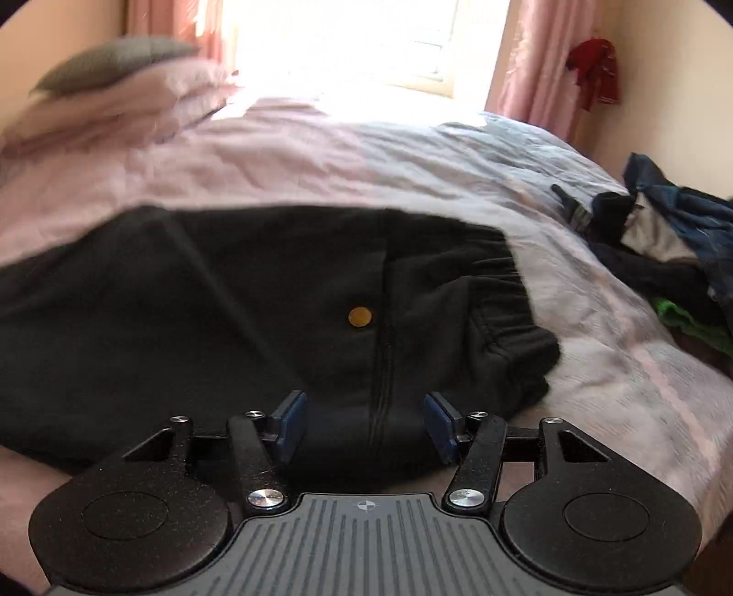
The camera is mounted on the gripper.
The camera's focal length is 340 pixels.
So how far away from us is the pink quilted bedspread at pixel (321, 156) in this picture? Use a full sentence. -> The estimated depth of the pink quilted bedspread at pixel (321, 156) from the camera is 53.7 centimetres.
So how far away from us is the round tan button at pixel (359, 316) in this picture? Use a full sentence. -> The estimated depth of the round tan button at pixel (359, 316) from the camera is 21.6 centimetres.
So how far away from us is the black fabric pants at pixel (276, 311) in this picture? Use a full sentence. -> The estimated depth of the black fabric pants at pixel (276, 311) from the camera is 21.7 centimetres.
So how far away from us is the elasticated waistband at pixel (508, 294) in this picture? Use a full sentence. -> The estimated depth of the elasticated waistband at pixel (508, 294) from the camera is 22.1 centimetres.
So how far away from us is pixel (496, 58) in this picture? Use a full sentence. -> The estimated depth of pixel (496, 58) from the camera is 145.4 centimetres.
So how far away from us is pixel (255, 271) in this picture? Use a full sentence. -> The estimated depth of pixel (255, 271) from the camera is 23.5 centimetres.
